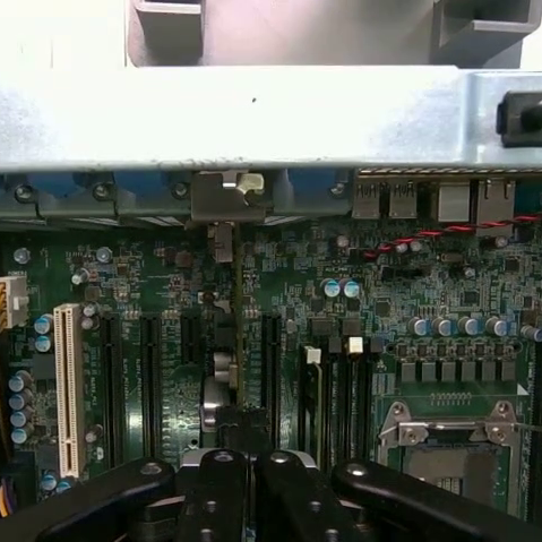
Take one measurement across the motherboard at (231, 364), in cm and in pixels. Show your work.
Real size ≈ 27.3 cm
Edge pixels: (9, 362), (533, 368)
Size in the image = √((533 - 9)² + (368 - 362)²) = 524 px
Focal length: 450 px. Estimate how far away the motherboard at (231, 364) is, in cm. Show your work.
Depth = focal length · real size / size in the image = 450 · 27.3 / 524 = 23.4 cm
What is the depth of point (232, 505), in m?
0.08
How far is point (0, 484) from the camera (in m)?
0.21
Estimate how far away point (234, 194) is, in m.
0.12
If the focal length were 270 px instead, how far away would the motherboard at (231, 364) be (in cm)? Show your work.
Depth = focal length · real size / size in the image = 270 · 27.3 / 524 = 14.1 cm
